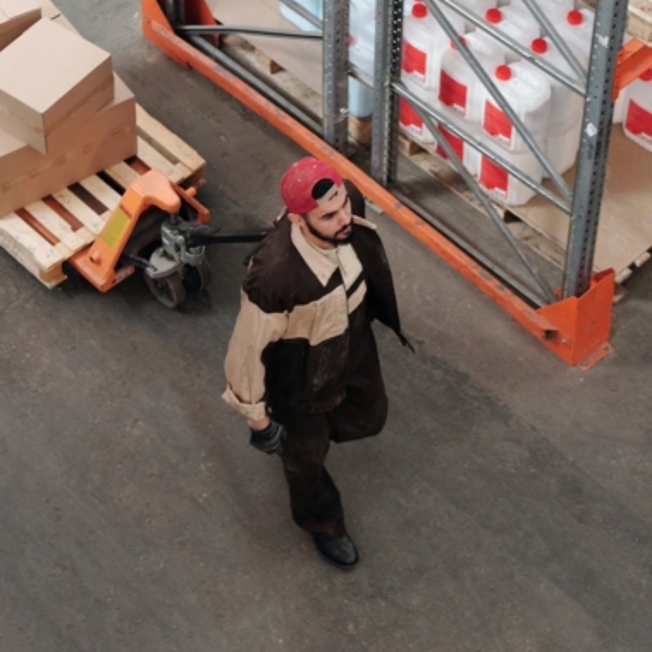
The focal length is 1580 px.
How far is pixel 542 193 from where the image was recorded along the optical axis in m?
6.69

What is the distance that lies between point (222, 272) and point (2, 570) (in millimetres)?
1797

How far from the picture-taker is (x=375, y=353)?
5.90 m

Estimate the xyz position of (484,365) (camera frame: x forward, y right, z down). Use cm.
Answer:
(706, 71, 18)

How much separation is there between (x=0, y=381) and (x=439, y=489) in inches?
78.9

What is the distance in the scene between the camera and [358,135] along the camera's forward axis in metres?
7.80

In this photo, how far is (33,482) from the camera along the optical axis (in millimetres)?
6684

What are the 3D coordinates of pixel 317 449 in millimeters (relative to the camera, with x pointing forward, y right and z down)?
(5998, -32, 467)

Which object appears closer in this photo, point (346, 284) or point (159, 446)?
point (346, 284)

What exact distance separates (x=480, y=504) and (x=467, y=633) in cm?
60

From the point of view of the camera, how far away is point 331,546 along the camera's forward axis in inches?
251

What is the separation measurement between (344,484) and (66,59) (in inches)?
89.6

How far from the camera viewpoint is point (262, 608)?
6.28 metres

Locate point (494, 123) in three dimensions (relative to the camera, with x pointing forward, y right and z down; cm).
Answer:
(701, 75, -90)

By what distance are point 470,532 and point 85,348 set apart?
6.40ft

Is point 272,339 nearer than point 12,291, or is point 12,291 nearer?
point 272,339

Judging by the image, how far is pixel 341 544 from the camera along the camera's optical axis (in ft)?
20.9

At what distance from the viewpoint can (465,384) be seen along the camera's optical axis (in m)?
6.99

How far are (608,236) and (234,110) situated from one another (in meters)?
2.11

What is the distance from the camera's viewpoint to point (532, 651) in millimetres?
6150

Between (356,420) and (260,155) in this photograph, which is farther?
(260,155)
